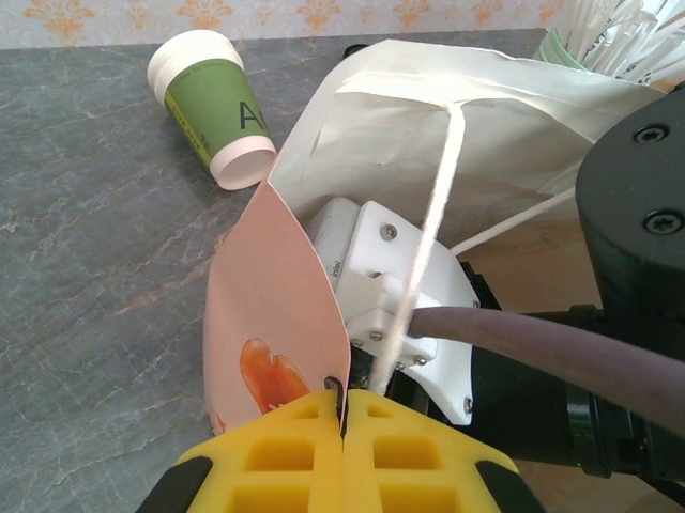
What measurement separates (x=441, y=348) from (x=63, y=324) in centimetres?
29.5

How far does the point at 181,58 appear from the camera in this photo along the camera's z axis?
369mm

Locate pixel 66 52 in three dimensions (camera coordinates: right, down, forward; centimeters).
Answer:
(-28.6, -21.7, 44.1)

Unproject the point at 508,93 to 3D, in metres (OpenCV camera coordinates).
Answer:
(0.051, -0.049, 0.125)

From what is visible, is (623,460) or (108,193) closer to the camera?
(623,460)

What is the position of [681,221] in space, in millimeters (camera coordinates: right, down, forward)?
(66, -7, 80)

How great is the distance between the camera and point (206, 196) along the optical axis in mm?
398

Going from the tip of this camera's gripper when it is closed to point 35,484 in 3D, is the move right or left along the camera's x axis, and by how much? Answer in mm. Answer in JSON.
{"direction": "left", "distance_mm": 192}

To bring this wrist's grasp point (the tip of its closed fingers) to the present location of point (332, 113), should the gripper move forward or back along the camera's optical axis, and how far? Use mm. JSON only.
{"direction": "forward", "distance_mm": 27}

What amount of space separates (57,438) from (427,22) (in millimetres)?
664

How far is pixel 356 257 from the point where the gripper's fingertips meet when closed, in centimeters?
4.8

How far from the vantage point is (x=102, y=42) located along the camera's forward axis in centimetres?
45.6

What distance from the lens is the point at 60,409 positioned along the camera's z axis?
286mm

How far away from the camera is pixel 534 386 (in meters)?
0.15

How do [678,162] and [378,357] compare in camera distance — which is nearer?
[678,162]

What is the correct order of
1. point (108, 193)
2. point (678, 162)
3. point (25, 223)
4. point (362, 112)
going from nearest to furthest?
1. point (678, 162)
2. point (362, 112)
3. point (25, 223)
4. point (108, 193)

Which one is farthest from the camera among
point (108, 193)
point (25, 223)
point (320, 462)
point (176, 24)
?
point (176, 24)

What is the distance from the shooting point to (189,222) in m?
0.38

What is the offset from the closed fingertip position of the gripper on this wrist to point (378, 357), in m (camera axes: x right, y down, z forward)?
(0.011, -0.005, 0.030)

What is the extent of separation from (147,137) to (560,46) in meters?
0.40

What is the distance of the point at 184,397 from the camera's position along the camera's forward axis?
1.014 feet

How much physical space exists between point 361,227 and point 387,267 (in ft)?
0.05

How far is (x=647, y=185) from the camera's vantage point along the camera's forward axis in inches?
3.47

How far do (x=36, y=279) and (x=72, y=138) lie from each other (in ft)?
0.48

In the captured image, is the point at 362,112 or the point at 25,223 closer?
the point at 362,112

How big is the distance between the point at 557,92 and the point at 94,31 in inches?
19.40

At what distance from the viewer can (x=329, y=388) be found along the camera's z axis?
103mm
